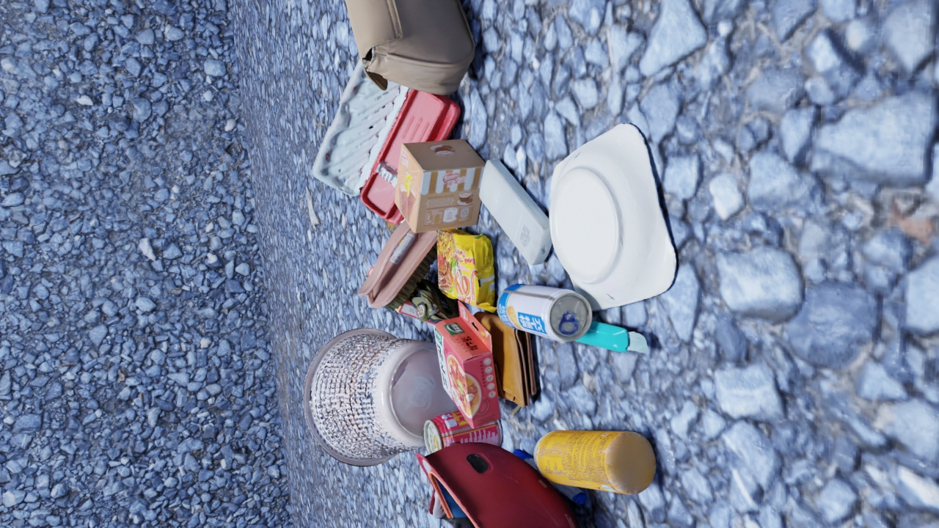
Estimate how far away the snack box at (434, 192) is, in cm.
89.3
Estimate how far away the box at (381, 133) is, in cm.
93.9
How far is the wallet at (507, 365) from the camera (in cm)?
87.0
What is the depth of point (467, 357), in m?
0.860
